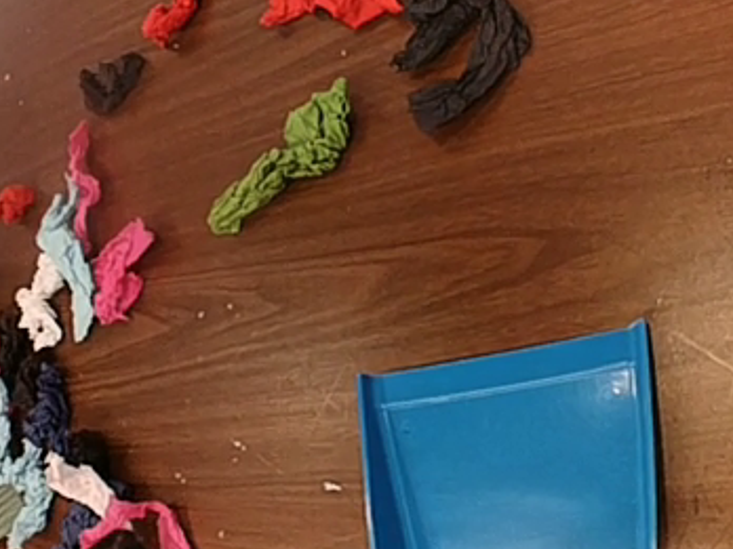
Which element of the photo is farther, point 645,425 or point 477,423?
point 477,423

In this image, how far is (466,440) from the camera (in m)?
0.291

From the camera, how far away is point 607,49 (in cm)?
29.1

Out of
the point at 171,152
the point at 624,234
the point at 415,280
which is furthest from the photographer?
the point at 171,152

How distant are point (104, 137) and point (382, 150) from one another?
23.9 centimetres

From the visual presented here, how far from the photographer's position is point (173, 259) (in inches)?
16.19

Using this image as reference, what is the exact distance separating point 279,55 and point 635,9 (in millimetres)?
205

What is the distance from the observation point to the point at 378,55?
360 mm

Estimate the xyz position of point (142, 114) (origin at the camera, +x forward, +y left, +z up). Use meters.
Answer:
(0.461, 0.153, 0.105)

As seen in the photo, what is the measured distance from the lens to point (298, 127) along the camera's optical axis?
35.9 centimetres

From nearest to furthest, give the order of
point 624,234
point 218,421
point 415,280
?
point 624,234 < point 415,280 < point 218,421

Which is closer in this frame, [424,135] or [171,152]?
[424,135]

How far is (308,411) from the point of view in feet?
1.113

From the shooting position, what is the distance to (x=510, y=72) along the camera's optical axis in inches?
12.40

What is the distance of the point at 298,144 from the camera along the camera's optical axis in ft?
1.184

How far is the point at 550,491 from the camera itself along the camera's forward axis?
0.268 metres

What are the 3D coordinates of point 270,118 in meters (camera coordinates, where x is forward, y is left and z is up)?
(0.392, 0.054, 0.086)

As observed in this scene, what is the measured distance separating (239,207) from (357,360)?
10.7 centimetres

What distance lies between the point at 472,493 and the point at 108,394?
24.5 cm

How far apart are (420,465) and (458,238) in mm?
101

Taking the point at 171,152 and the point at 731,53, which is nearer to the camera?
the point at 731,53

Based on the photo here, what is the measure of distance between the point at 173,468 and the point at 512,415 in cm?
20.0

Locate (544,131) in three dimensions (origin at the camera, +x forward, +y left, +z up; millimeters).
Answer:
(301, -77, 62)
